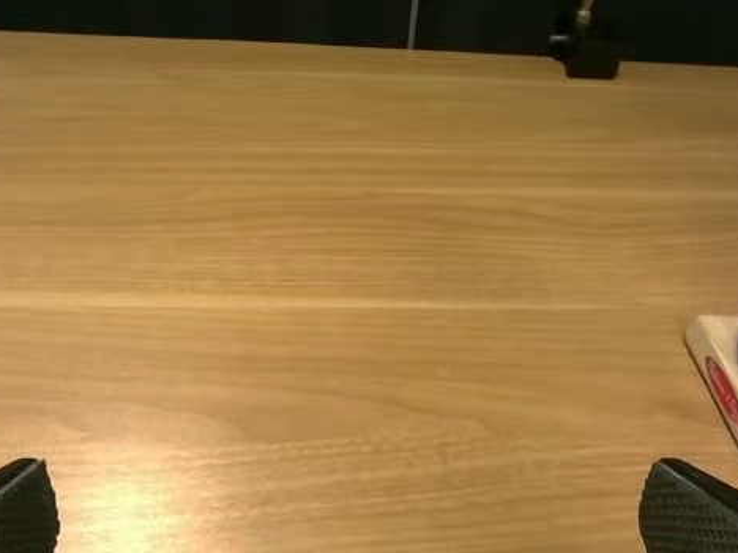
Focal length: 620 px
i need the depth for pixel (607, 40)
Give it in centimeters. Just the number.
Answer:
55.8
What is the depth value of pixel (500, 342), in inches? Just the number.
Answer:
12.0
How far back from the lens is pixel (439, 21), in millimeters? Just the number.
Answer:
588
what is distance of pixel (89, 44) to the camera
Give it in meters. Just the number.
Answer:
0.539
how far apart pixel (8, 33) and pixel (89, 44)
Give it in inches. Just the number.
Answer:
3.2
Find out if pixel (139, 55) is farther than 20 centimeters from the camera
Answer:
yes
